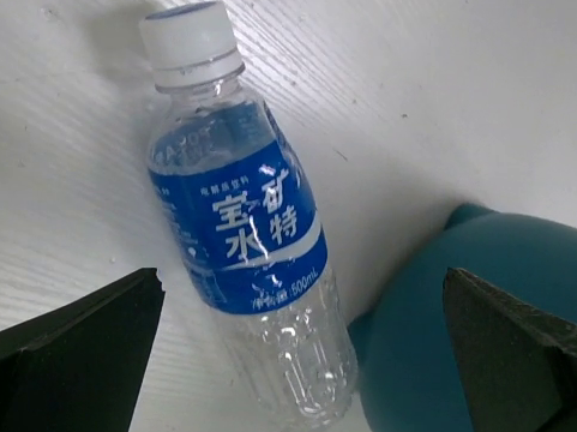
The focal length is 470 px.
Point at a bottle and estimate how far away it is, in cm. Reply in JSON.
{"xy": [228, 178], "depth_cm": 15.7}
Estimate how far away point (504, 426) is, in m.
0.102
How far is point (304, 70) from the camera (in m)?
0.226
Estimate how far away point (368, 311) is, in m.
0.324
